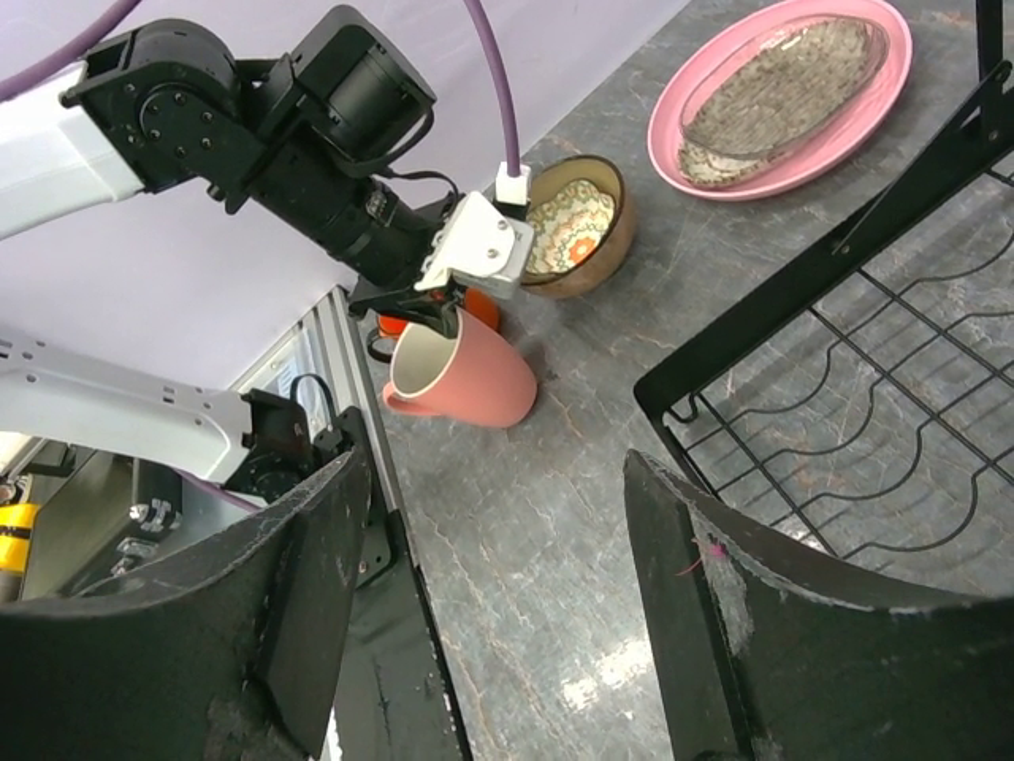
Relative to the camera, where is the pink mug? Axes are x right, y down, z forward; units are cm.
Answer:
(-2.6, -0.2, 46.9)
